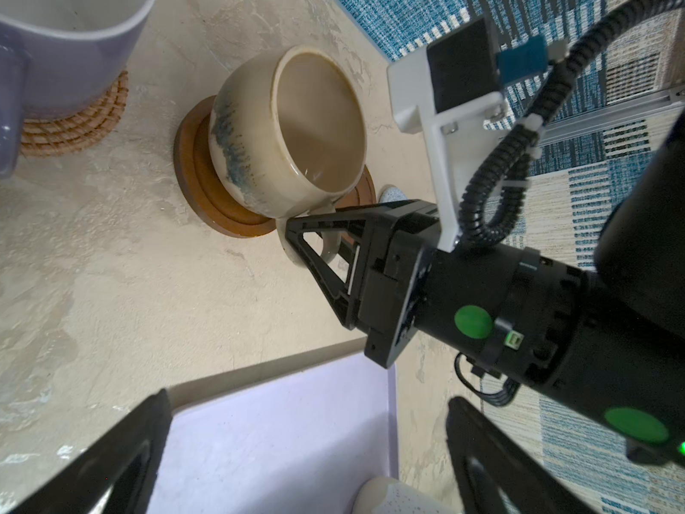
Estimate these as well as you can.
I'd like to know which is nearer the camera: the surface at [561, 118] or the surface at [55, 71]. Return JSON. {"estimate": "surface at [55, 71]"}
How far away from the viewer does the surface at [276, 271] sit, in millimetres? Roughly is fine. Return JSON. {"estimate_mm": 259}
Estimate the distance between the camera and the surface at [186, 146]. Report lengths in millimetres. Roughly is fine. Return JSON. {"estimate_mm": 188}
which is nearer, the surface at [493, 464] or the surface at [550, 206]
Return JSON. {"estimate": "surface at [493, 464]"}
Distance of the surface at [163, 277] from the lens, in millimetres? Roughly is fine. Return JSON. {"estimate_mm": 182}
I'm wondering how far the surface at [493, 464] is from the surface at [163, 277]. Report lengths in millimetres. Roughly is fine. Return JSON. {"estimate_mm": 194}
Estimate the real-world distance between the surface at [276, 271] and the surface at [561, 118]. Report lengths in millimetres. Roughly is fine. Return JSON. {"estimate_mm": 763}
